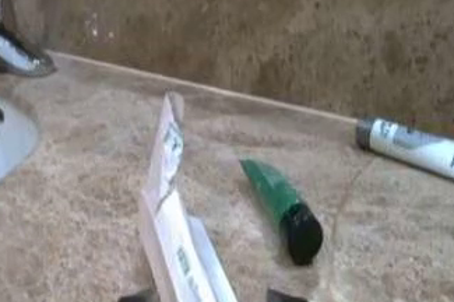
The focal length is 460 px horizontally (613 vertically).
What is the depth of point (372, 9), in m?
0.417
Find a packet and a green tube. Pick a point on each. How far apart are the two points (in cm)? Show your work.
Packet: at (180, 252), depth ≈ 22.7 cm
Green tube: at (275, 204), depth ≈ 30.3 cm
Difference across the image ≈ 6.3 cm
Depth difference = 30.3 − 22.7 = 7.6 cm
Straight-line distance = √(difference across the image² + depth difference²) = √(6.3² + 7.6²) = 9.9 cm
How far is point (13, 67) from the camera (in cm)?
59.8
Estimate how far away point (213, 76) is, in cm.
52.6
